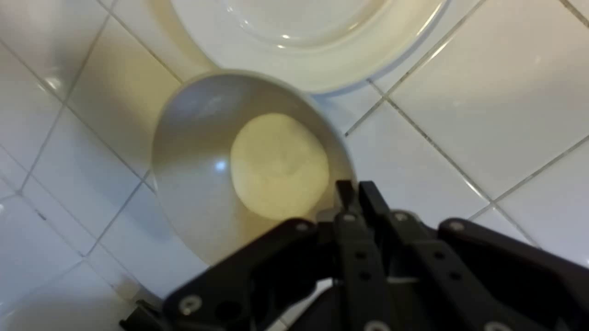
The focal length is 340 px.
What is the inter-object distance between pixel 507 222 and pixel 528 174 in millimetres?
39

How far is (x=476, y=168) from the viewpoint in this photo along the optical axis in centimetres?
24.6

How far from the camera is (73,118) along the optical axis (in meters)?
0.350

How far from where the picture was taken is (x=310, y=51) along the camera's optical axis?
247 mm

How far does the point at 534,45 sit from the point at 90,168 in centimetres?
40.9

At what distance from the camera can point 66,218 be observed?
39.8 cm

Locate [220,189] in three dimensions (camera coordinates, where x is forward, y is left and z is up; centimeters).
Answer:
(24.6, 5.5, -1.6)

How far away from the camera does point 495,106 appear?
0.231 meters

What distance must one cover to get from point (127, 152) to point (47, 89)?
10.8cm

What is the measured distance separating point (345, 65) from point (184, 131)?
120 mm

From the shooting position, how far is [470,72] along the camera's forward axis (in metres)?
0.230

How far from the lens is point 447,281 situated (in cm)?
8.7

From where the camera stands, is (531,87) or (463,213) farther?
(463,213)

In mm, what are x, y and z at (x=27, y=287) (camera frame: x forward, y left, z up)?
(435, 345, -156)

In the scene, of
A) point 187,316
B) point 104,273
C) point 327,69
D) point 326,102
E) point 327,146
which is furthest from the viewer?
point 104,273

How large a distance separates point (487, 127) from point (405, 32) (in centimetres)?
8.8

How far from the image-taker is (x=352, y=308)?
75mm

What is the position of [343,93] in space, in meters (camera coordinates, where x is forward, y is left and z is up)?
(0.259, -0.036, 0.056)

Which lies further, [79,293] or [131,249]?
[79,293]

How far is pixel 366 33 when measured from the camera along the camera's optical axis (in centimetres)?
23.3

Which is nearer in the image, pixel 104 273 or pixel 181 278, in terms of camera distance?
pixel 181 278

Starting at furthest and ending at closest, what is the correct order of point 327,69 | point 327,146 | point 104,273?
point 104,273
point 327,69
point 327,146

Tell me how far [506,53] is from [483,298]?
200 mm
